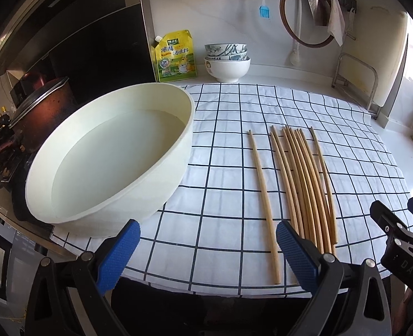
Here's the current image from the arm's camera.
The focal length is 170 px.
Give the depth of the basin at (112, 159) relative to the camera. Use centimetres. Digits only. 23.2
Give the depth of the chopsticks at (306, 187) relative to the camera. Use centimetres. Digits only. 19.6
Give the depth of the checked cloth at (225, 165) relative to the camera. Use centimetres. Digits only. 24.2
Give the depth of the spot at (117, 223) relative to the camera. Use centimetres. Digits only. 13.8
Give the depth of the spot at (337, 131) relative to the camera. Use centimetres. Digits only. 28.7
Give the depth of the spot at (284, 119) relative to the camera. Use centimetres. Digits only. 31.4
